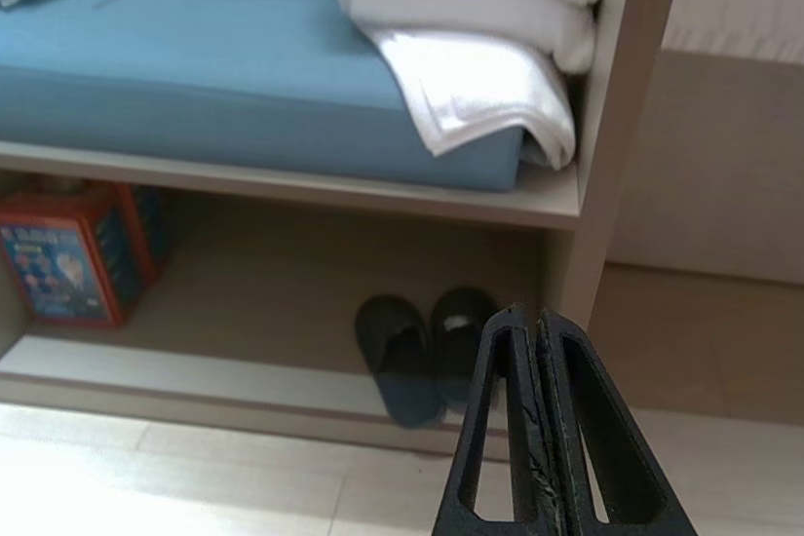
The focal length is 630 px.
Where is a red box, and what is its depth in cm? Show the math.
Position in the image: (58, 230)
Endpoints: (49, 193), (84, 324)
Size in the image = √((84 − 49)² + (324 − 193)²) = 136 px
Real size ≈ 19.7 cm
Distance = focal length × real size / size in the image = 630 × 19.7 / 136 = 91.3 cm
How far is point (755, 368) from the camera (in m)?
1.12
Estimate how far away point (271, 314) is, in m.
1.01
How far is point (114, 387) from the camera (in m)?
0.89
